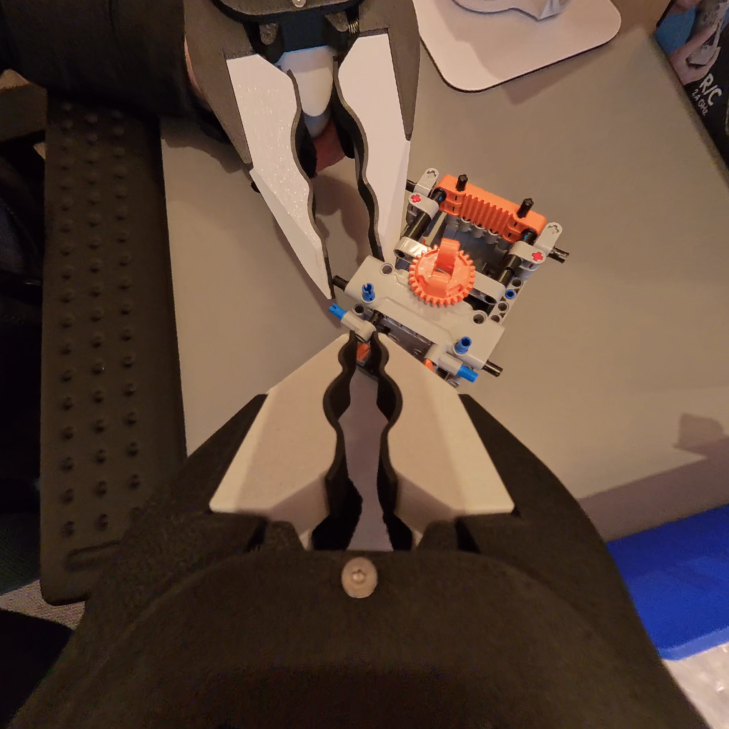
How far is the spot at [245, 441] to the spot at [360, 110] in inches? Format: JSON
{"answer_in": 5.7}
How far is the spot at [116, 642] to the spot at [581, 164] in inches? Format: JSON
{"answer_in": 14.4}
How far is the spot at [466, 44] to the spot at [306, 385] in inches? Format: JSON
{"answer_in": 14.9}
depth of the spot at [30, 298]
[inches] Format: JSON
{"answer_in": 10.1}
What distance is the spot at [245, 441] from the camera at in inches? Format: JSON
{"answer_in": 3.1}
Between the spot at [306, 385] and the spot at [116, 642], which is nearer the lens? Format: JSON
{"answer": "spot at [116, 642]"}
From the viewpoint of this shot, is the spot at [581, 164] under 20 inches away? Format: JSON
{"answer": true}
